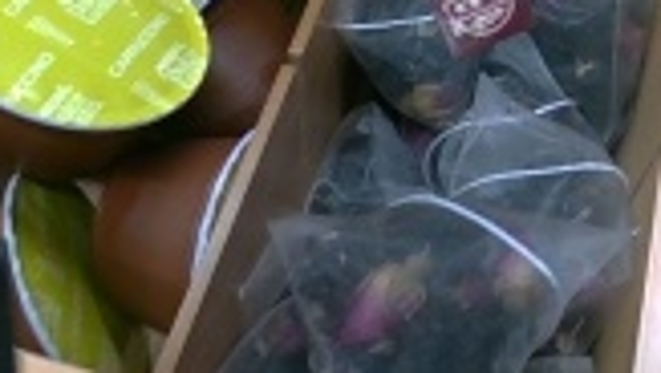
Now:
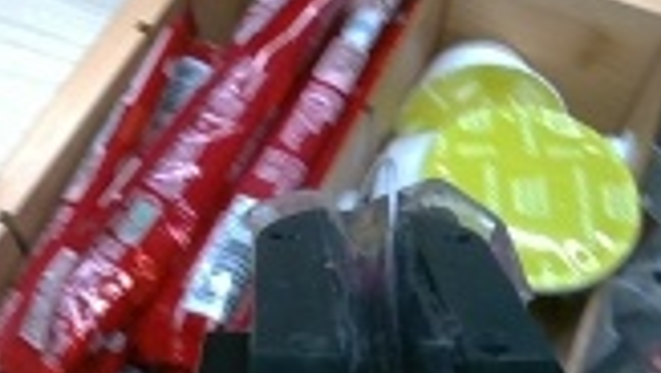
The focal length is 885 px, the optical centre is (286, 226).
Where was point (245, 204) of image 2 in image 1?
out of view
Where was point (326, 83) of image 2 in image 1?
out of view
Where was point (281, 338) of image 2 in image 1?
on the gripper
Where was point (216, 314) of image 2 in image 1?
out of view
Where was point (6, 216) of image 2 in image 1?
out of view
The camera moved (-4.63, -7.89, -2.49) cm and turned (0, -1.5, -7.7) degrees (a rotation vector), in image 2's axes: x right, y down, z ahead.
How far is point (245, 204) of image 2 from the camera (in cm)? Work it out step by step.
Match in image 1: out of view, so can't triangulate
Depth by eye ≈ 22.1 cm
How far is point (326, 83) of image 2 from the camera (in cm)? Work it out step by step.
Match in image 1: out of view, so can't triangulate
Depth by eye ≈ 24.3 cm
